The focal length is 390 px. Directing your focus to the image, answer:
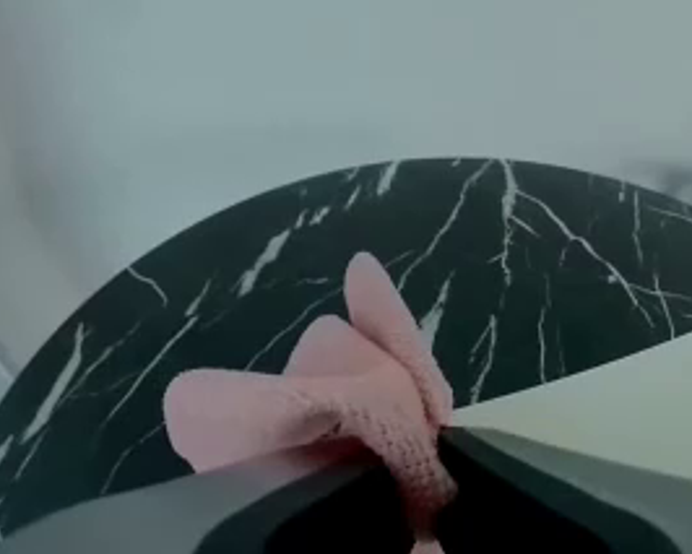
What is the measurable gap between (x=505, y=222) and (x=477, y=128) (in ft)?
1.230

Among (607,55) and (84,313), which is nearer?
(84,313)

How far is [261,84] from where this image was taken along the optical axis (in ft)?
2.085

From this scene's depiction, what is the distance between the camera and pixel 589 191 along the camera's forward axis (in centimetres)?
40.2

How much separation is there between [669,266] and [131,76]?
86.1 cm

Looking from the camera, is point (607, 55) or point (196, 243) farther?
point (607, 55)

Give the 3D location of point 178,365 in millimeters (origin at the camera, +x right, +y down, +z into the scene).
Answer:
(-109, 58, 253)

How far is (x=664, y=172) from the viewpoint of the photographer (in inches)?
26.47

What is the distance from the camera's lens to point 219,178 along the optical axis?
759 millimetres

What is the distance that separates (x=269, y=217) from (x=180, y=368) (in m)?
0.166

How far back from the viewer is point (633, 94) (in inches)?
22.46

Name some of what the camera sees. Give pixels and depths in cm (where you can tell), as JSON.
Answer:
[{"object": "cloth", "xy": [303, 399]}, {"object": "bunched fabric", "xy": [420, 459], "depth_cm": 9.1}]

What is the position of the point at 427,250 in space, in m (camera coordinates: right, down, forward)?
(0.069, -0.022, 0.329)

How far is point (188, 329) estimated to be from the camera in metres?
0.275

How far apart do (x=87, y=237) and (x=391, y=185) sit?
2.647 feet

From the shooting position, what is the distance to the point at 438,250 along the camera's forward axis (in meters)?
0.329

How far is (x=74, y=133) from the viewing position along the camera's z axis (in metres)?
0.718

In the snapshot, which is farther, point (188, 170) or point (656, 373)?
point (188, 170)
